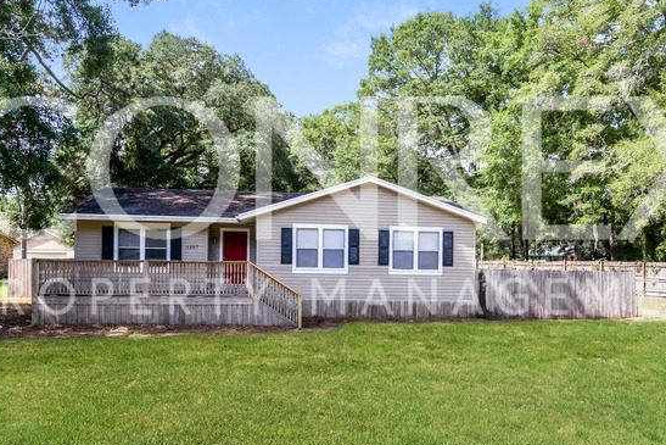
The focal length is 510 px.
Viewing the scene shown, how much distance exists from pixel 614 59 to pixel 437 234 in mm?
15739

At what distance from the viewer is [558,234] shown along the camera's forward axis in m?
28.9

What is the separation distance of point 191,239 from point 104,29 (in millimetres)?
6733

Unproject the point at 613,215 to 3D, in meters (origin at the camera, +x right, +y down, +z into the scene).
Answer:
(14.35, -0.38, 25.58)

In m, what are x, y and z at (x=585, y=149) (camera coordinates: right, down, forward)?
(12.41, -3.60, 24.49)

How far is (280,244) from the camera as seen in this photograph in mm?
15232

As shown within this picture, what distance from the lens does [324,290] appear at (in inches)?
605

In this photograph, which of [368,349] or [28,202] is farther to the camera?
[28,202]

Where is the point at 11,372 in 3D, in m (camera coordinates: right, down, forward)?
(-5.46, 2.54, 9.02)

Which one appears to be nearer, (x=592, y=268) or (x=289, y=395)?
(x=289, y=395)

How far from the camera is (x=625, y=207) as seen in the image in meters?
23.3

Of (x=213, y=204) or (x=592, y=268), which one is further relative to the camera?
(x=592, y=268)

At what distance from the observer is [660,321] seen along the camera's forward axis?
47.3 feet

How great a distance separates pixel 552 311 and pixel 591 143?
13553mm

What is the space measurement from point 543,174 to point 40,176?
75.8ft

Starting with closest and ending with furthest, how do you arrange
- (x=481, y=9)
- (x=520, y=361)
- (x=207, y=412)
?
(x=207, y=412) → (x=520, y=361) → (x=481, y=9)

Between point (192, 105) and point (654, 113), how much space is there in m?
21.4

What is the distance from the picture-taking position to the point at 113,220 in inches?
609

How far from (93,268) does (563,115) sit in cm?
2364

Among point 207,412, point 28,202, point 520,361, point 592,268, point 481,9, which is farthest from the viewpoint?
point 481,9

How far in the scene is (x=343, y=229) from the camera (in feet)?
50.7

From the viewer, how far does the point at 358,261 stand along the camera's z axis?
50.6ft

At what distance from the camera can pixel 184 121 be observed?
984 inches
